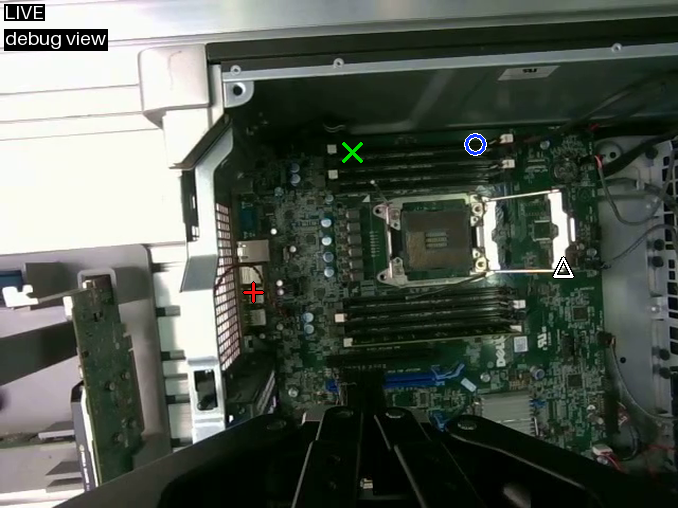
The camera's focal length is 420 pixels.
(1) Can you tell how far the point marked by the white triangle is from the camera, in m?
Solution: ~0.306 metres
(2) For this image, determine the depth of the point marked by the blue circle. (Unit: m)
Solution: ~0.348 metres
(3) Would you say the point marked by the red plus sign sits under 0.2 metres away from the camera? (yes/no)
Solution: No
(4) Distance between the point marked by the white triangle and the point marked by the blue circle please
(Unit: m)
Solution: ~0.122 metres
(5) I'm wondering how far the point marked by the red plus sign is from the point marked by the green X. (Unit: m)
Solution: ~0.139 metres
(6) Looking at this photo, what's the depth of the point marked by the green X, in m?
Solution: ~0.343 metres
